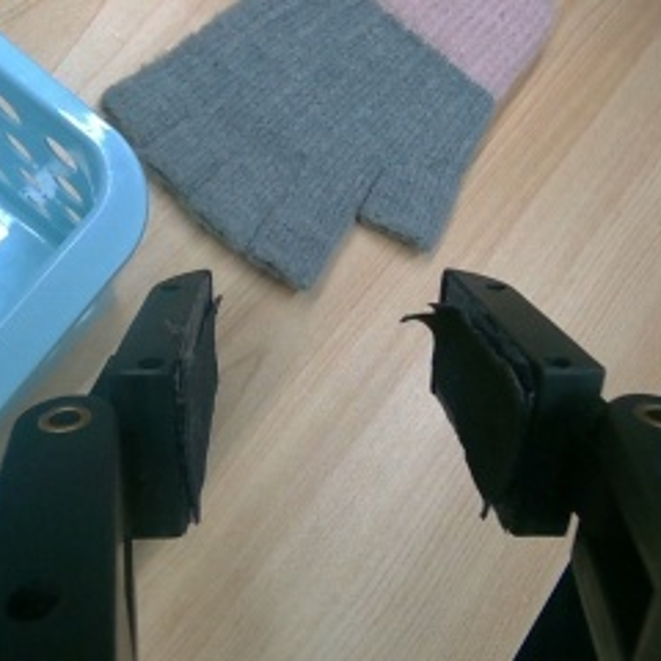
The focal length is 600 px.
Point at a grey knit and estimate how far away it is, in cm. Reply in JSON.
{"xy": [304, 119], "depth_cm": 21.1}
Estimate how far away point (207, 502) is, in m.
0.18
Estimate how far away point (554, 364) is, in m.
0.08
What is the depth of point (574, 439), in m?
0.08
